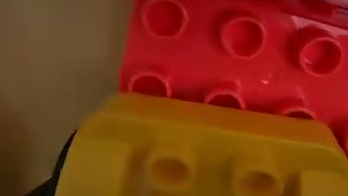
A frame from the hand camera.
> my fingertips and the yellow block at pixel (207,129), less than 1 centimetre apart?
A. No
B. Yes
A
